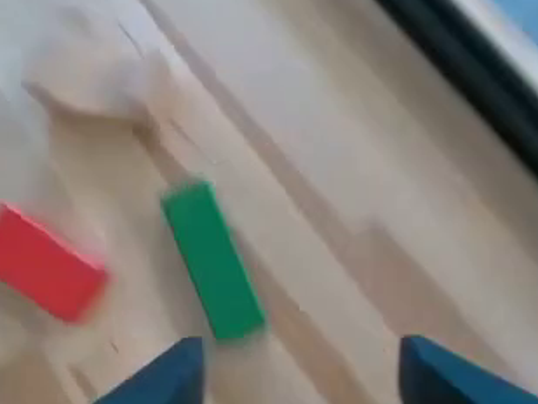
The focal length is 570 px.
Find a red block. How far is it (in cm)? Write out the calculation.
Location: (28, 258)
Opposite edges: (21, 291), (57, 237)
Size in the image = sqrt((57 - 21)^2 + (291 - 237)^2) = 65 px
Actual size: about 3.0 cm
Depth = focal length * actual size / size in the image = 570 * 3.0 / 65 = 26.3 cm
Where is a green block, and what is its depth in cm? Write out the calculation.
Location: (218, 276)
Opposite edges: (183, 188), (243, 335)
Size in the image = sqrt((243 - 183)^2 + (335 - 188)^2) = 159 px
Actual size: about 7.5 cm
Depth = focal length * actual size / size in the image = 570 * 7.5 / 159 = 26.9 cm
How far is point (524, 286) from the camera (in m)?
0.261
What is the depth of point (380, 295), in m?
0.266
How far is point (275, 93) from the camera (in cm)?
28.9
